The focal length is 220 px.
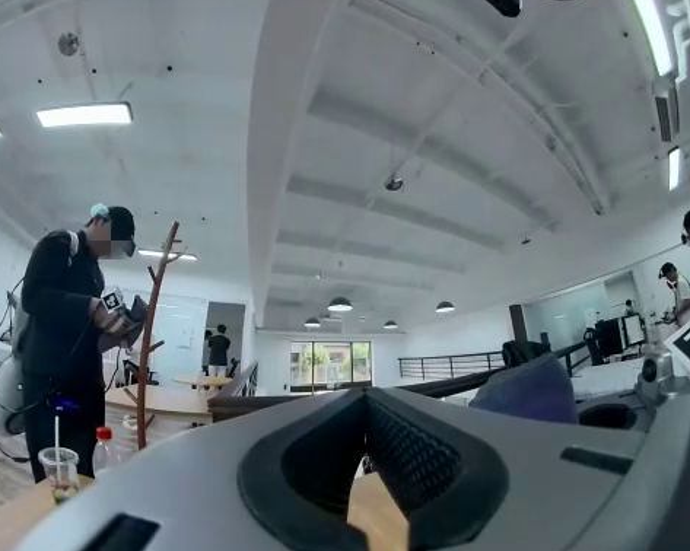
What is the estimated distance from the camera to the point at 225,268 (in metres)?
4.931

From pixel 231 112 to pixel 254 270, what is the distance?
1.937 m

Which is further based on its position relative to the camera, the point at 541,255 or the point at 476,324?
the point at 476,324

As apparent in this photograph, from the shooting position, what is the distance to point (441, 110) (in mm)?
1982

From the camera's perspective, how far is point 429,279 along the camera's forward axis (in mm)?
6168

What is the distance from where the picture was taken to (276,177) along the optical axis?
1288mm

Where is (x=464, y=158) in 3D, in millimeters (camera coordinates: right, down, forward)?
(1605, -1629, 2571)

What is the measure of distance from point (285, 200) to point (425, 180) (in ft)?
7.345

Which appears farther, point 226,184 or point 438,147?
point 226,184

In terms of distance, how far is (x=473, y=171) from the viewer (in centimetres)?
273.6

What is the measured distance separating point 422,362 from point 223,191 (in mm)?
6363

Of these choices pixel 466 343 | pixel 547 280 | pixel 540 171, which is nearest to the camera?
pixel 540 171

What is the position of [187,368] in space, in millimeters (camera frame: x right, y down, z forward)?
(-3252, 1856, 3832)

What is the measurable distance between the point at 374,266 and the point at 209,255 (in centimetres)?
397.7

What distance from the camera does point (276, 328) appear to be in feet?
20.377

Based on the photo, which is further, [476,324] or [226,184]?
[476,324]

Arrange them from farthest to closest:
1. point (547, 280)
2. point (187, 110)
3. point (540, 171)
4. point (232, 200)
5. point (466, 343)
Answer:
1. point (466, 343)
2. point (547, 280)
3. point (232, 200)
4. point (540, 171)
5. point (187, 110)

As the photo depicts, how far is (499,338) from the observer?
500.5cm

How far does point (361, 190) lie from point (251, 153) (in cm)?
252.3

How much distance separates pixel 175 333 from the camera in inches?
156.75

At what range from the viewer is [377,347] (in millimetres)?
6375

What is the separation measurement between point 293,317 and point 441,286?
460.5 centimetres

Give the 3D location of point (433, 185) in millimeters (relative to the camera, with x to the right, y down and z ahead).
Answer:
(1386, -1435, 3193)
